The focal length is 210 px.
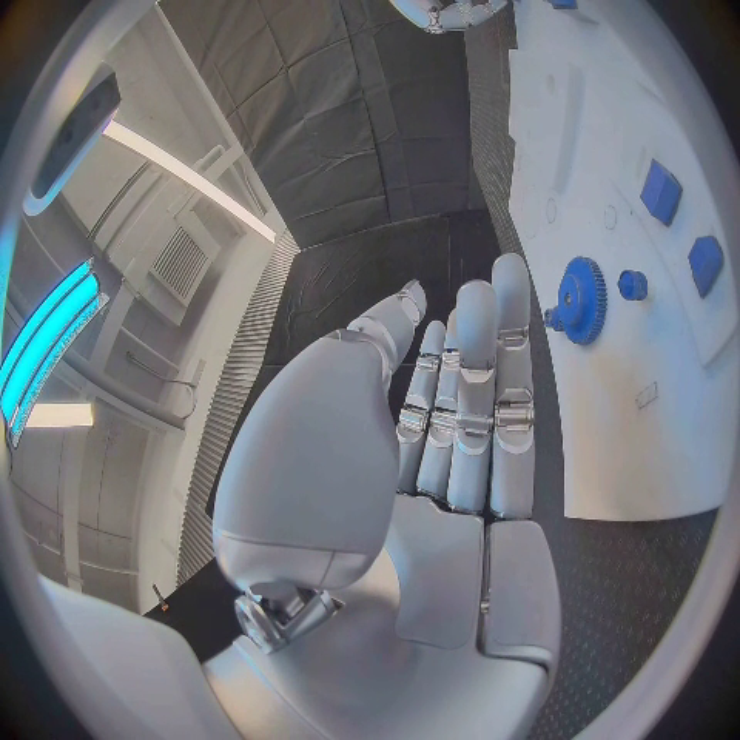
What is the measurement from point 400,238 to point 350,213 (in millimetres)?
383

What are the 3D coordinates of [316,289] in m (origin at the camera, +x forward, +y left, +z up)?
(1.375, 0.378, 0.454)

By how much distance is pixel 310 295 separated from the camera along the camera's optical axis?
1384mm

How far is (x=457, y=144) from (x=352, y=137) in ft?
1.74

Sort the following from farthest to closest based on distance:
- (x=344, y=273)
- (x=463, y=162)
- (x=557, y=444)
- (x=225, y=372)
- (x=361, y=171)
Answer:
(x=225, y=372), (x=344, y=273), (x=361, y=171), (x=463, y=162), (x=557, y=444)

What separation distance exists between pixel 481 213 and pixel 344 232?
3.064 feet

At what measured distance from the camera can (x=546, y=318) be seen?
0.559 ft

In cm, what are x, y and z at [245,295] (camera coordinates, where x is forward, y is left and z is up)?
(184.9, 126.9, 61.7)

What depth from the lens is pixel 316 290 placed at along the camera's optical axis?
137.1 cm

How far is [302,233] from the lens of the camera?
4.869 feet

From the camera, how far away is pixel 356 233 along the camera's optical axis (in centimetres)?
138.4

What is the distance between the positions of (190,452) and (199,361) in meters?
0.68

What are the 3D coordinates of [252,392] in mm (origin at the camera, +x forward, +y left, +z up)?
(1329, 836, -116)

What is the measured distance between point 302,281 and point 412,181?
0.96 m

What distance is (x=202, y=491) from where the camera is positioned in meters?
1.16

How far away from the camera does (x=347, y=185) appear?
1085 millimetres

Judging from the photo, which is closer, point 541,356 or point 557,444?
point 557,444

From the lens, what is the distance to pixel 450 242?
0.99 meters

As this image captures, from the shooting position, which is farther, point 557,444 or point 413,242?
point 413,242

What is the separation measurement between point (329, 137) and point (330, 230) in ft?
1.96

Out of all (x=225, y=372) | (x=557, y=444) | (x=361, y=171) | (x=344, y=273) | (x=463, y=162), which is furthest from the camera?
(x=225, y=372)

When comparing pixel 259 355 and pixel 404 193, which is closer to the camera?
pixel 404 193

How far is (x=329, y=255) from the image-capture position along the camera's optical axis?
144.8cm
